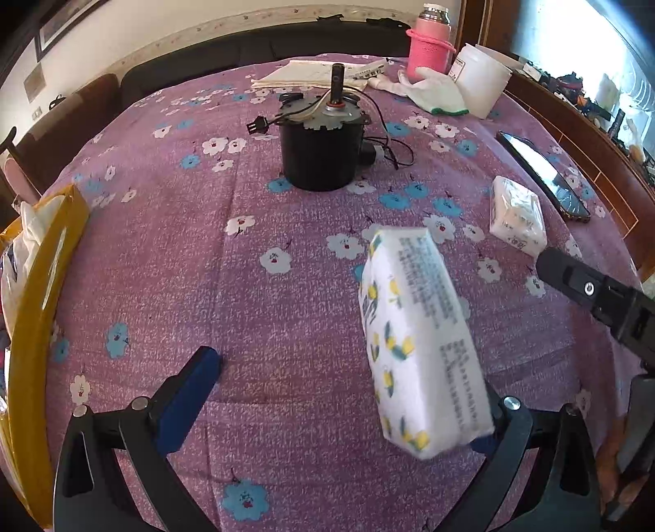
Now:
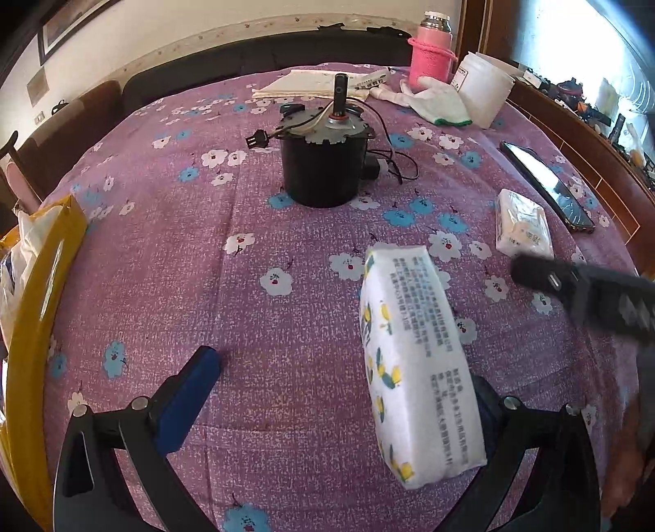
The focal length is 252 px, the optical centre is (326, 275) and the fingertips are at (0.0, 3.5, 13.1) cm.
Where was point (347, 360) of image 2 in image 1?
[343, 334]
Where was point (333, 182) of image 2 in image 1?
[330, 167]
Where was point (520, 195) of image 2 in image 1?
[515, 182]
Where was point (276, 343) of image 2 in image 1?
[276, 318]
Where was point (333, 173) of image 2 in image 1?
[330, 158]
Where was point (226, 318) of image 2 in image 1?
[227, 295]
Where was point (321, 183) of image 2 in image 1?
[318, 168]
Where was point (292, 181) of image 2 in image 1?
[290, 167]
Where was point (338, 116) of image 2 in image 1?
[335, 104]
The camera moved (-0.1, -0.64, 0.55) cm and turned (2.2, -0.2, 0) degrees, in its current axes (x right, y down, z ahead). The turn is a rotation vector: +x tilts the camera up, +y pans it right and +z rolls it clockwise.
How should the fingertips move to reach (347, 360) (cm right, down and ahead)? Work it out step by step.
Match in image 1: (343, 334)
Lens distortion: too large to triangulate
Estimated depth ~ 11.2 cm
Right of the camera = (x - centre x) * depth / focal length = (347 - 326) * 11.2 / 252 = 0.9 cm
Down from the camera = (y - centre y) * depth / focal length = (360 - 275) * 11.2 / 252 = 3.8 cm
Offset = (right, down, depth) - fingertips = (0.9, 3.8, 11.2) - (0.0, 3.5, 13.1) = (0.9, 0.3, -1.9) cm
Is that point where the fingertips would close? yes
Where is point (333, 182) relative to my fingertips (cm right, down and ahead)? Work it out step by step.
Match in image 1: (330, 167)
Lens distortion: small
With the camera's turn undone = (330, 167) rotated by (-2.2, 0.2, 0) degrees = (331, 178)
Shift in y = 178 - 182 = -4 px, too small to triangulate
Estimated depth ~ 15.5 cm
Right of the camera ~ 0.5 cm
Down from the camera ~ -6.0 cm
Offset = (right, down, depth) - fingertips = (0.5, -6.0, 15.5) - (0.0, 3.5, 13.1) = (0.5, -9.5, 2.4) cm
Is that point where the fingertips would close? no
